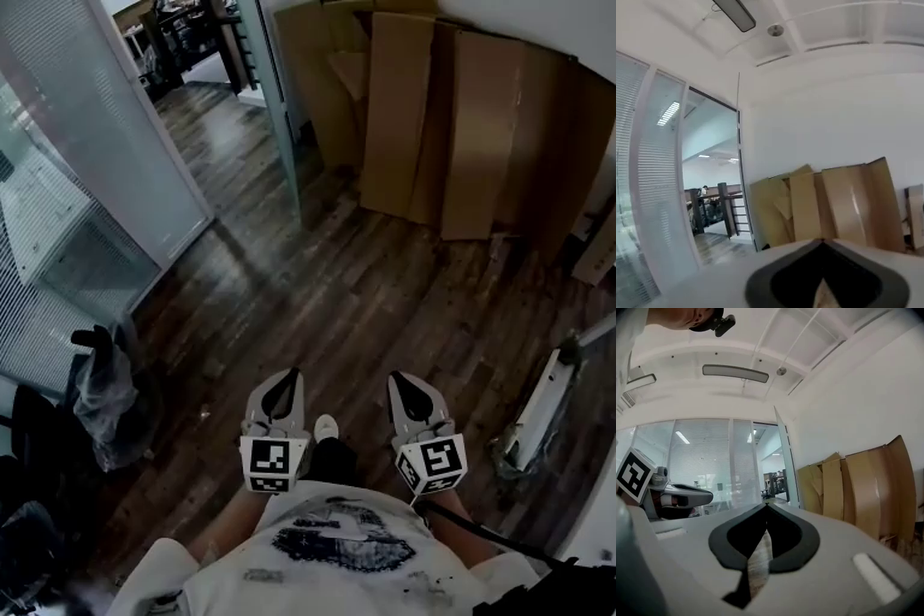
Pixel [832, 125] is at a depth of 1.556 m.
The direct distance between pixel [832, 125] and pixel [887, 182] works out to 0.964 m.
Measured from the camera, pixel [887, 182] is 0.978 m away.
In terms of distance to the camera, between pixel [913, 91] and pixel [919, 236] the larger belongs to pixel [913, 91].
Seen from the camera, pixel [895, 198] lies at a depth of 0.880 m.
